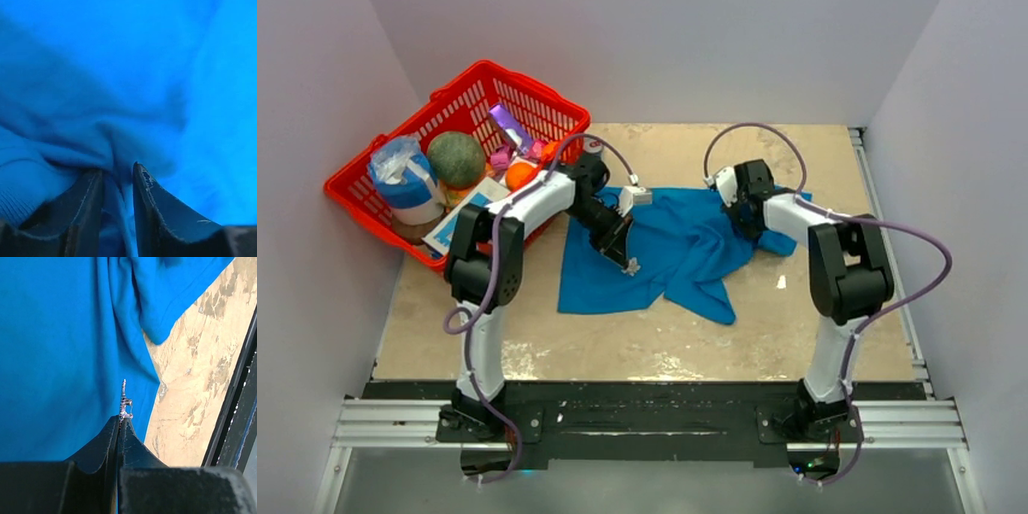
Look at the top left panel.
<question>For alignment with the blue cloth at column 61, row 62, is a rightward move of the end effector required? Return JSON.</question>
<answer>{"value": false}</answer>
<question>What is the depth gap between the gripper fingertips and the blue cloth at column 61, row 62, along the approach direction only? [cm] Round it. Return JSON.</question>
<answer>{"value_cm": 2}</answer>
